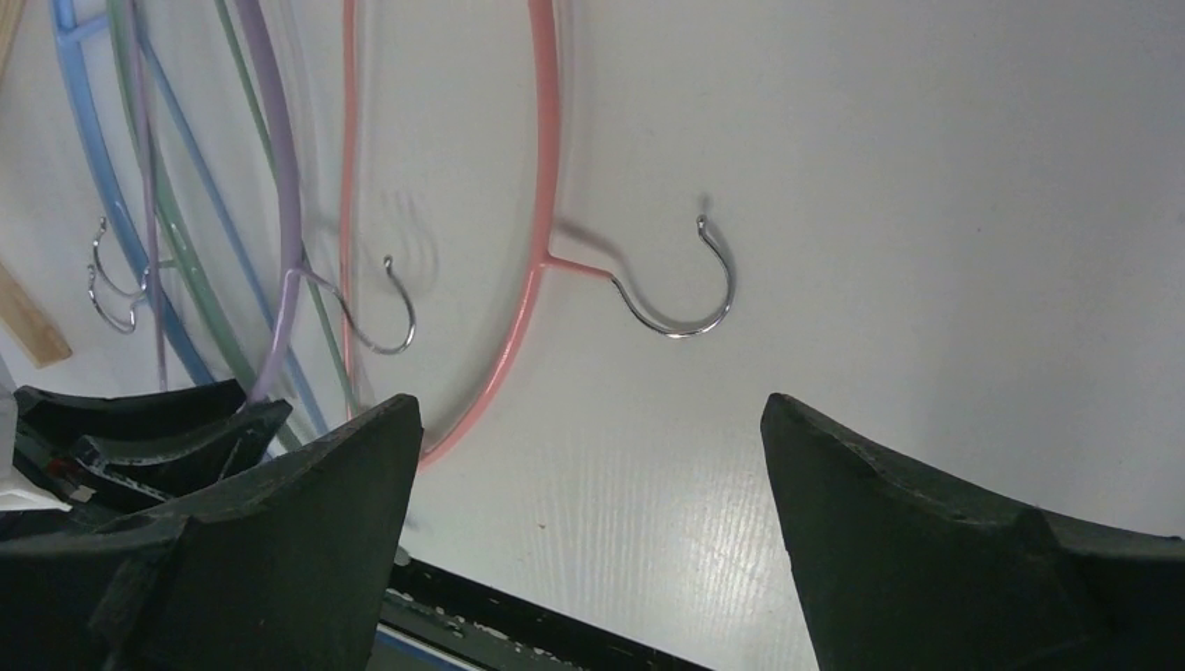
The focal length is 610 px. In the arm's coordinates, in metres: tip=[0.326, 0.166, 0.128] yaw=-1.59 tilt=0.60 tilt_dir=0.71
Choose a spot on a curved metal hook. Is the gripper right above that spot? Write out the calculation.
Curved metal hook: at (713, 320)
Going straight down, the gripper lands at: (711, 261)
Gap right in the image ≈ 0.002 m
Gap up in the image ≈ -0.026 m
Image right, in the arm's axes = (cos(yaw), sin(yaw)) = (cos(-1.59), sin(-1.59)) = (-0.019, -1.000)
Image up, in the arm's axes = (-sin(yaw), cos(yaw)) = (1.000, -0.019)
Move = gap right × image right + gap up × image up = 0.002 × (-0.019, -1.000) + (-0.026) × (1.000, -0.019) = (-0.026, -0.002) m
New position = tip + move = (0.326, 0.166) + (-0.026, -0.002) = (0.300, 0.164) m
Distance to move = √((-0.026)² + (-0.002)²) = 0.026 m
Lined up (within 0.02 m)? 0.026 ≥ 0.02, so no
